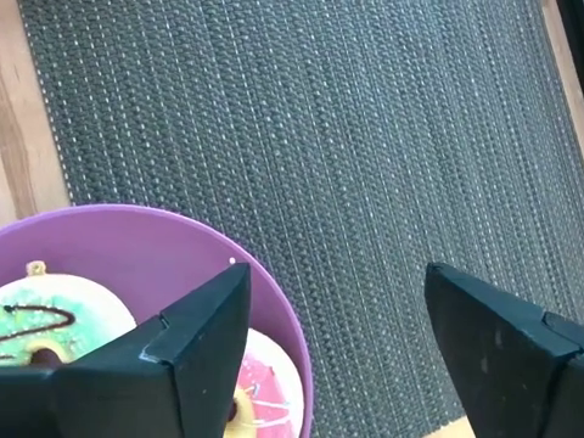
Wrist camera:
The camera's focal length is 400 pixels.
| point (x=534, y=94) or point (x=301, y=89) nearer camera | point (x=301, y=89) |
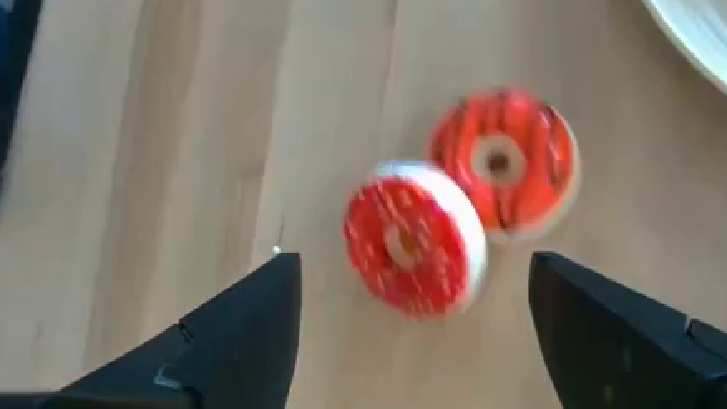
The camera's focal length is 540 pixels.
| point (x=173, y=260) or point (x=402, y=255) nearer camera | point (x=402, y=255) |
